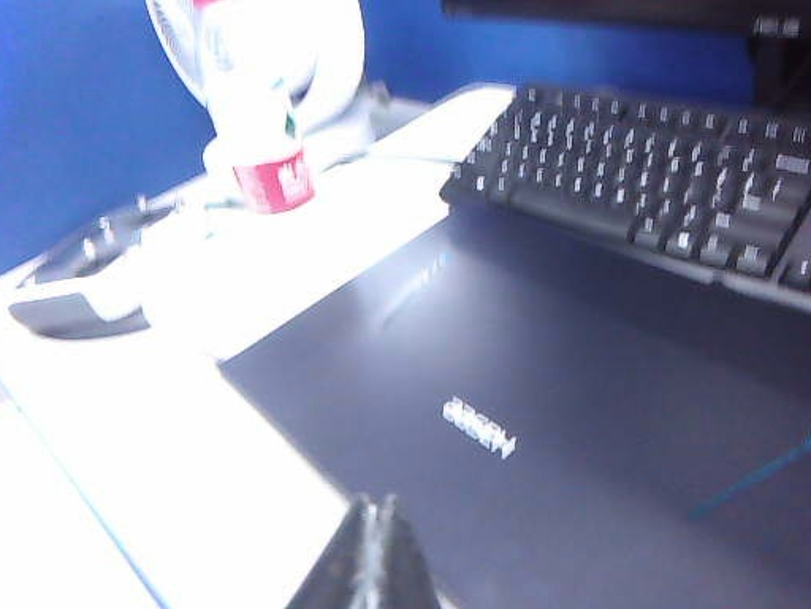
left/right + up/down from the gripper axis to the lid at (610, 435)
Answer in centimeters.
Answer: It's 8.7 cm right and 19.1 cm down.
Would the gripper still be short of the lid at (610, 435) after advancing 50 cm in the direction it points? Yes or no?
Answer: no
